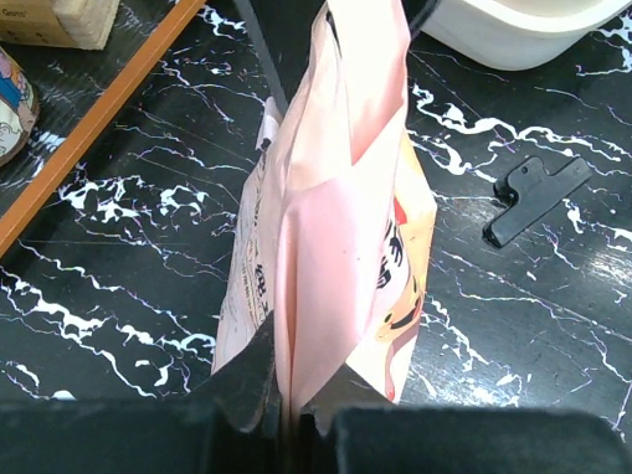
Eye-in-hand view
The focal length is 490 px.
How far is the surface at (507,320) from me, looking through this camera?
Around 0.367m.
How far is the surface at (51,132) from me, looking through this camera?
Around 0.445m.
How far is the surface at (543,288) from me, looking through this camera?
Around 0.374m.
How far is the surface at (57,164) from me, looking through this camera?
Around 0.412m.
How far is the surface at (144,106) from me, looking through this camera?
Around 0.457m.
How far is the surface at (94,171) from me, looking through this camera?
Around 0.435m.
